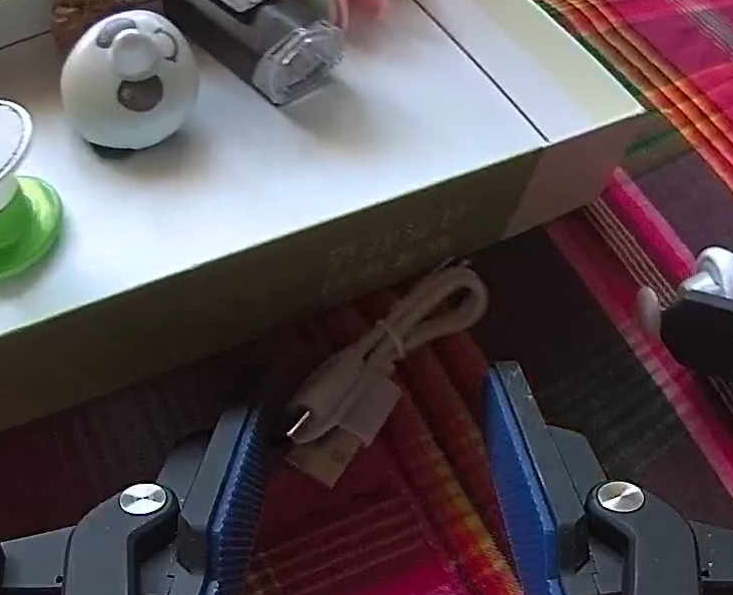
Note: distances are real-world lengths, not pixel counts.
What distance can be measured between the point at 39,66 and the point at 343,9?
0.343 feet

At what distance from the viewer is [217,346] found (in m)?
0.129

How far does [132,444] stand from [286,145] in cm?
9.0

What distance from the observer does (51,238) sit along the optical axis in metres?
0.140

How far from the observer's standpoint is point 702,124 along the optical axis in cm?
19.4

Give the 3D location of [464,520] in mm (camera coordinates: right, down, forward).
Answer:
(20, 47, 122)

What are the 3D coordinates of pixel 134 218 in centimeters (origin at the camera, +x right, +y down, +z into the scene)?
(-6.0, -1.9, 15.0)

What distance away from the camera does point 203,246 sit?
148 mm

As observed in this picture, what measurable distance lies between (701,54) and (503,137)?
12.2cm

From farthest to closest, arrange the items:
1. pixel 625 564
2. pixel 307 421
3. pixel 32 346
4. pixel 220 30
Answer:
pixel 220 30
pixel 307 421
pixel 32 346
pixel 625 564

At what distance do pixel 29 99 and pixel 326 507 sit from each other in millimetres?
151

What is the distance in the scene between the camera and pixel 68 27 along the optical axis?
0.531 ft

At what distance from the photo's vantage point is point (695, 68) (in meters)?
0.213

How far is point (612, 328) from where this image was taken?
14.9 centimetres

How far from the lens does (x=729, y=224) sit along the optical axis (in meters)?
0.171

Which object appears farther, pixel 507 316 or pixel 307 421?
pixel 507 316

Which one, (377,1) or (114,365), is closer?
(114,365)
